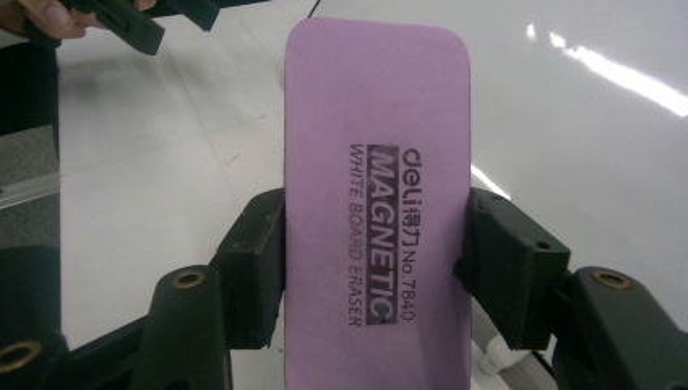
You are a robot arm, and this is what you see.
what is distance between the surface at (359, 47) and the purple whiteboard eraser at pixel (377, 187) 0.035 meters
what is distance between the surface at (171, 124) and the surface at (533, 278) 0.307 meters
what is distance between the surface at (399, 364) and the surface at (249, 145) 0.231 meters
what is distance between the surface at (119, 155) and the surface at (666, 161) 0.450 meters
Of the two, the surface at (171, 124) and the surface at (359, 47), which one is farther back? the surface at (171, 124)
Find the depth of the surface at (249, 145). 0.286 meters
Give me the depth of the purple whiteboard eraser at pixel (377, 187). 0.090 meters
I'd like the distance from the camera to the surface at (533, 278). 0.070 meters
